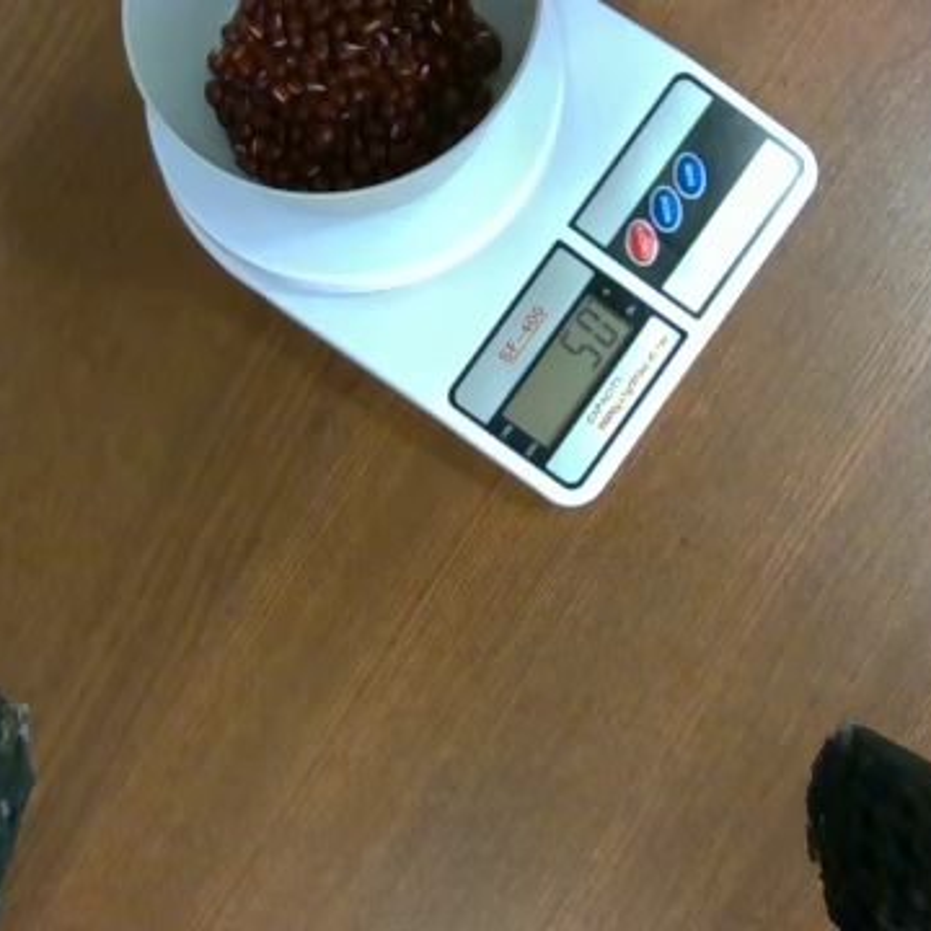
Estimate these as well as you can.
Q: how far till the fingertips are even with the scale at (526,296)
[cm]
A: 21.5 cm
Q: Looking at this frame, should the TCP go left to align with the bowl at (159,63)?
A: Yes
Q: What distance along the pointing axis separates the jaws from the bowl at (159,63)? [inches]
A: 8.1 in
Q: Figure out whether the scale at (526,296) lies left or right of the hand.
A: Right
